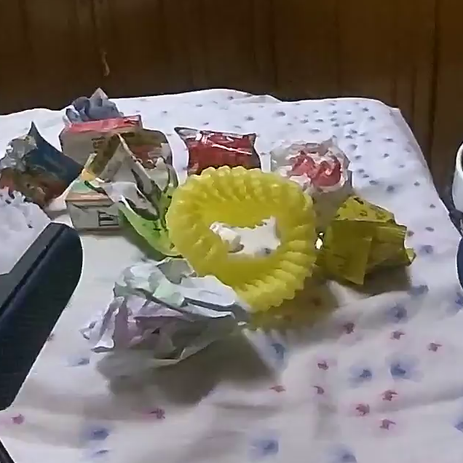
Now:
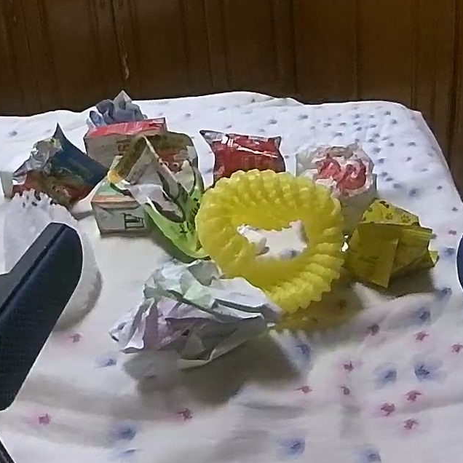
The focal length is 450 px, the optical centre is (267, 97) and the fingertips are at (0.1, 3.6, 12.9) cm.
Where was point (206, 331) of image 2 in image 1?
[175, 330]
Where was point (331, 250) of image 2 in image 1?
[304, 248]
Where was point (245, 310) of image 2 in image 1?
[215, 309]
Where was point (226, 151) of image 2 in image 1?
[199, 148]
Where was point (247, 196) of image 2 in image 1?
[217, 192]
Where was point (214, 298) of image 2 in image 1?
[183, 297]
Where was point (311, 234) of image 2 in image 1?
[284, 231]
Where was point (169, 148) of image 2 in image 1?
[143, 145]
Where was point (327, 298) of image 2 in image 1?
[300, 296]
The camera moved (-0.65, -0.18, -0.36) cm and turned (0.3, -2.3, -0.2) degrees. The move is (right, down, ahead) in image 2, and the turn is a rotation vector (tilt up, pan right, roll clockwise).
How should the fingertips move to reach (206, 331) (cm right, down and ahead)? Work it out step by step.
In image 1: (175, 330)
Lens distortion: too large to triangulate
Estimated depth ≈ 19.2 cm
Right of the camera ≈ -2.9 cm
Down from the camera ≈ 11.1 cm
From the fingertips = (right, down, depth) − fingertips = (-2.9, 11.1, 19.2) − (0.1, 3.6, 12.9) = (-3.0, 7.5, 6.3) cm
Between the fingers? no
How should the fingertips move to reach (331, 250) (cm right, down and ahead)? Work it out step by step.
In image 1: (304, 248)
Lens distortion: too large to triangulate
Estimated depth ≈ 23.6 cm
Right of the camera ≈ 3.5 cm
Down from the camera ≈ 8.4 cm
From the fingertips = (right, down, depth) − fingertips = (3.5, 8.4, 23.6) − (0.1, 3.6, 12.9) = (3.4, 4.8, 10.7) cm
Between the fingers? no
